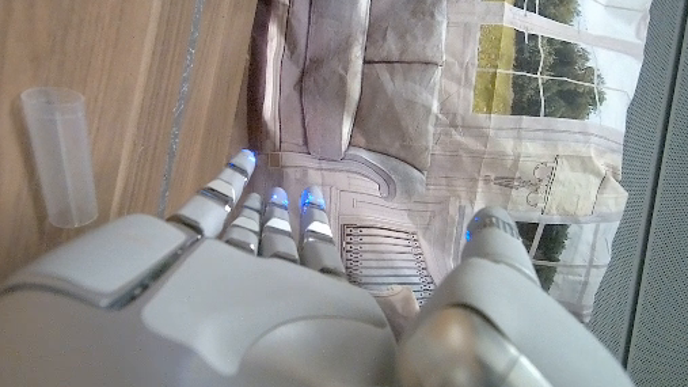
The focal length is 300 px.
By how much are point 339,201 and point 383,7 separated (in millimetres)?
382

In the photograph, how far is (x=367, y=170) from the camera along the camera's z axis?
61.1 centimetres

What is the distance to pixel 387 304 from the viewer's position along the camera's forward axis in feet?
1.837

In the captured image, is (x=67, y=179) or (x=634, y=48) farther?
(x=634, y=48)

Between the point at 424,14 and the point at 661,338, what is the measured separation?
1.390m

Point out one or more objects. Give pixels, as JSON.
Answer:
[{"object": "clear tube", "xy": [59, 155]}]

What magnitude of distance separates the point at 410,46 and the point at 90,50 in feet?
1.766

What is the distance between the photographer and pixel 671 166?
1279mm

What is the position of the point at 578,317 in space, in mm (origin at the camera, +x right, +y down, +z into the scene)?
(502, 246, 716)

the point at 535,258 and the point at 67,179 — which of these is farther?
the point at 535,258

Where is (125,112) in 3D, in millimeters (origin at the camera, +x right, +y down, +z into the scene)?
(-155, -53, 199)

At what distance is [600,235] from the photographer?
67.3 cm

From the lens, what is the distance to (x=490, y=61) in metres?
0.588

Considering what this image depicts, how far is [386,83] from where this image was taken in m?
0.592

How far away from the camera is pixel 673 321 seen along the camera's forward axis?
1.186 meters

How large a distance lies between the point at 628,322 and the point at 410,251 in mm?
1240

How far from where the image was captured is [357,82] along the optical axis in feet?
1.951

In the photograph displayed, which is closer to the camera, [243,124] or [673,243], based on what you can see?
[243,124]
